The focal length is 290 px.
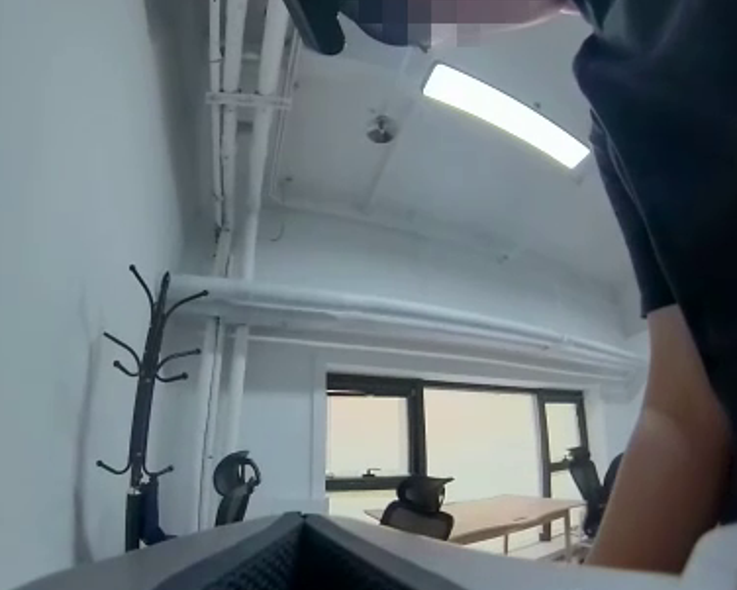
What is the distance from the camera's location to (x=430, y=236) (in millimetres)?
3059

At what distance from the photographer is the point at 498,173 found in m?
2.700

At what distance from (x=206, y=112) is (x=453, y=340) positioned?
8.071ft

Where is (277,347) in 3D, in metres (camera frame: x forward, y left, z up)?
(2.111, 0.674, -0.382)

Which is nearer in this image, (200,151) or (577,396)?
(200,151)

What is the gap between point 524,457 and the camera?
9.360 ft

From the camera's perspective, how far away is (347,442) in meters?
2.262

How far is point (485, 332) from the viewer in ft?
7.450

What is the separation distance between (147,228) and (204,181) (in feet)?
3.580

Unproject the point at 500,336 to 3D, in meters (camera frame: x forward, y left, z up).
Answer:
(2.345, -1.059, -0.292)

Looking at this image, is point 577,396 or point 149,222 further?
point 577,396

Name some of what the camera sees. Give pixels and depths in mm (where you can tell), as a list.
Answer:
- long ceiling light (506, 116)
- bright window (459, 436)
- coat rack (142, 387): 756 mm

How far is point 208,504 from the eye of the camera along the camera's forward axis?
1.258 m

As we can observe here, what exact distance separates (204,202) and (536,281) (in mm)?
3527

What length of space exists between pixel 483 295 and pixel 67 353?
121.04 inches

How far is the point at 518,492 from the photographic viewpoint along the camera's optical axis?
2.623 metres

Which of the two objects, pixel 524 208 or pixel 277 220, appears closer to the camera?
pixel 277 220

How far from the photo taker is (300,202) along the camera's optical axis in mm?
2620
